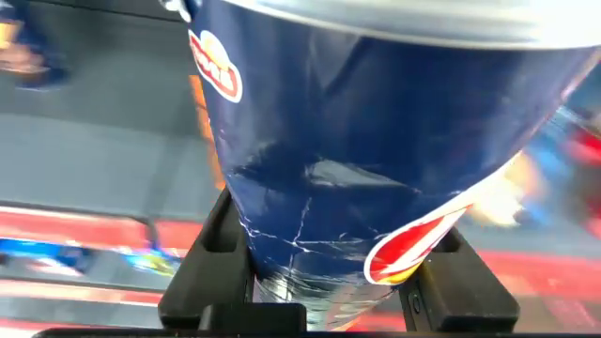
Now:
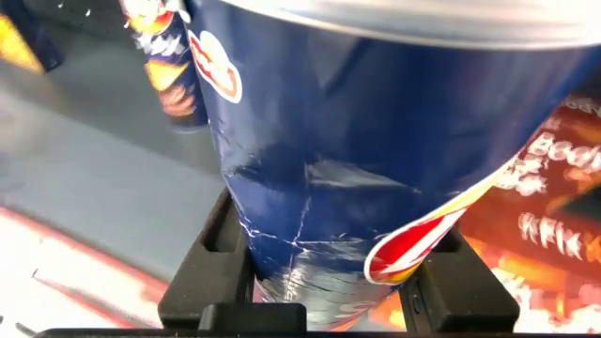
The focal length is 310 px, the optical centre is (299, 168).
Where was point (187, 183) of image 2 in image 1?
[47, 134]
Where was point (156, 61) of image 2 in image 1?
out of view
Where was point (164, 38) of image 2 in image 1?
out of view
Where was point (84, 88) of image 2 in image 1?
out of view
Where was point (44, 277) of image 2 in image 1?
out of view
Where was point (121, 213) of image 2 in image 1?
out of view
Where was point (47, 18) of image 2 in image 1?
out of view
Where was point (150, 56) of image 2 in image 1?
out of view
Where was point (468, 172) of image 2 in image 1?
on the gripper
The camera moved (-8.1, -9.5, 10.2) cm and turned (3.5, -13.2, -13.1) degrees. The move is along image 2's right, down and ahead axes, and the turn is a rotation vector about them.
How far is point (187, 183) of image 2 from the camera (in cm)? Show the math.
In image 1: (47, 134)
Lens distortion: small
Corrected for the turn = (47, 134) rotated by (-3.5, 13.2, 13.1) degrees = (159, 115)
Shift in y = 115 - 183 = -68 px
Pixels from centre = 115 - 168 = -53 px
Depth = (focal length · move down - pixels from centre · move ahead) / shift = (310 · (-9.5) - (-53) · 10.2) / (-68) = (-2945 - (-540.6)) / (-68) = -2404.4 / (-68) = 35.4 cm
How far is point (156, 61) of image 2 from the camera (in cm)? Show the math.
In image 1: out of view, so can't triangulate
Depth by eye ≈ 32.4 cm
